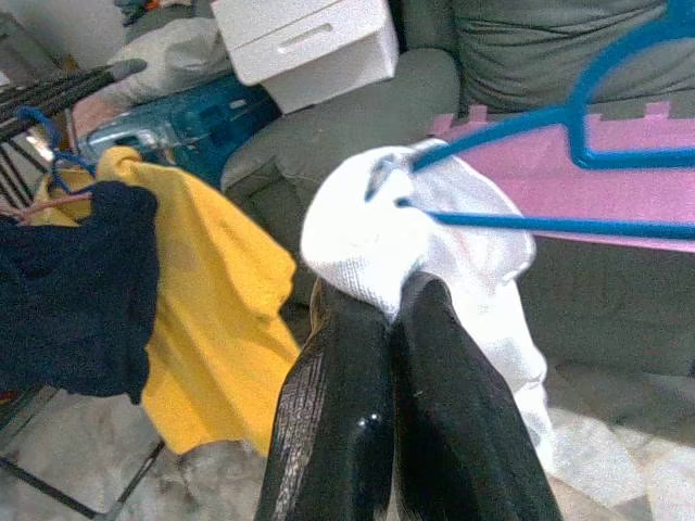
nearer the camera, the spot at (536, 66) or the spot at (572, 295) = the spot at (572, 295)
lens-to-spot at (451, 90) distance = 40.3 in
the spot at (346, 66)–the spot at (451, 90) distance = 10.1 in
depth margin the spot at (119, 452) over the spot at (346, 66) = 8.4 in
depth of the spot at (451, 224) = 4.8 in
